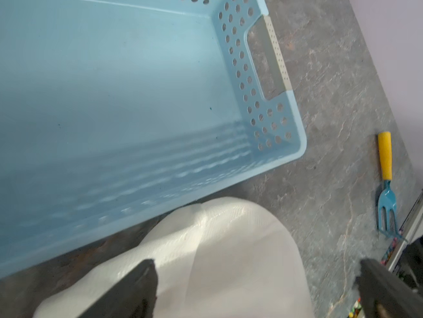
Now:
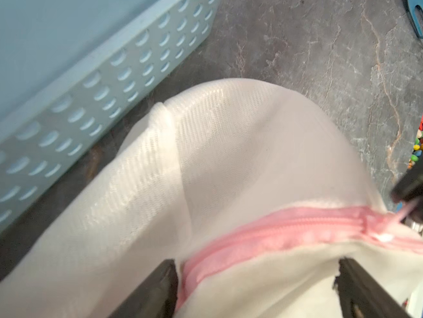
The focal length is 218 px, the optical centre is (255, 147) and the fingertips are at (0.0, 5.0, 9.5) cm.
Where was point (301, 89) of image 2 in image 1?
[290, 227]
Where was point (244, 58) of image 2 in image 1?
[265, 186]
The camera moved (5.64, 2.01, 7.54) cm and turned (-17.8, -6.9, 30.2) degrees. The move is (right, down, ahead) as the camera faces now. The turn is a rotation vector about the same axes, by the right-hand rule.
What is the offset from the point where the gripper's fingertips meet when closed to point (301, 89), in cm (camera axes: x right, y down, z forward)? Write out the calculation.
In image 1: (290, 227)
Lens distortion: small, but non-square pixels can throw off triangulation
Depth by eye: about 22.2 cm
Right of the camera: about 4.7 cm
Down from the camera: about -5.5 cm
From the fingertips = (right, down, depth) - fingertips = (4.7, -5.5, 22.2) - (0.0, 5.0, 9.5) = (4.7, -10.5, 12.7) cm
Is that point where the fingertips would close? no
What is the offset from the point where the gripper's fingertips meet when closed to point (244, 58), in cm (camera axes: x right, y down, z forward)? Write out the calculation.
In image 1: (265, 186)
Lens distortion: small
With the camera's turn undone = (265, 186) rotated by (17.8, 6.9, -30.2) degrees = (291, 103)
Parallax in x = 291 - 244 = 47 px
Pixels from centre = 291 - 255 = 36 px
Depth = (focal length * move right - pixels from centre * move ahead) / parallax = (218 * 5.64 - 36 * 7.54) / 47 = (1229.52 - 271.44) / 47 = 958.08 / 47 = 20.4 cm
Right of the camera: about -1.0 cm
Down from the camera: about -7.8 cm
From the fingertips = (right, down, depth) - fingertips = (-1.0, -7.8, 20.4) - (0.0, 5.0, 9.5) = (-1.0, -12.8, 10.9) cm
Is that point where the fingertips would close? no
